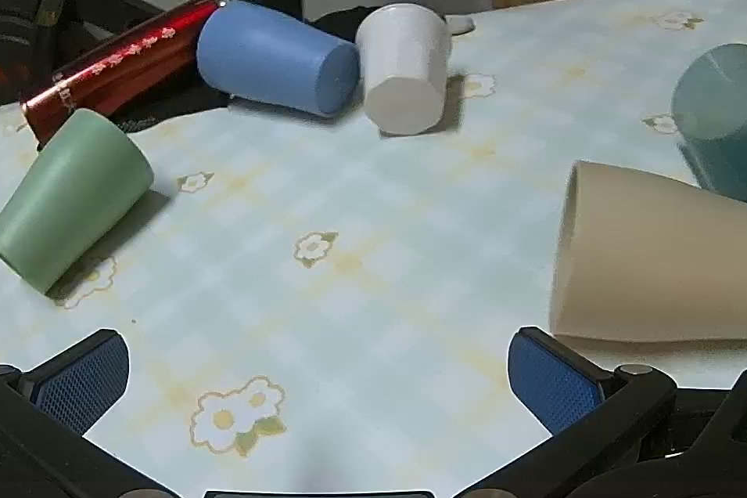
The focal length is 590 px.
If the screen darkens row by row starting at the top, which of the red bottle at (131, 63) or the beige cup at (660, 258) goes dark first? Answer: the red bottle
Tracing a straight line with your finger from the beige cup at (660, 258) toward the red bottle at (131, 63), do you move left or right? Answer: left
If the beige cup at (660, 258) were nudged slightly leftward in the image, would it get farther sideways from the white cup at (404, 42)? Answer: no
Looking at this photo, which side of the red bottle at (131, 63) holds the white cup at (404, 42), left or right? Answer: right
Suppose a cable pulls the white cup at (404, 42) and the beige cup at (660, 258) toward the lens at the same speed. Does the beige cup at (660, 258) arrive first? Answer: yes
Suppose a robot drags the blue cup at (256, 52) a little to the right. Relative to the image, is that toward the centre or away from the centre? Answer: toward the centre
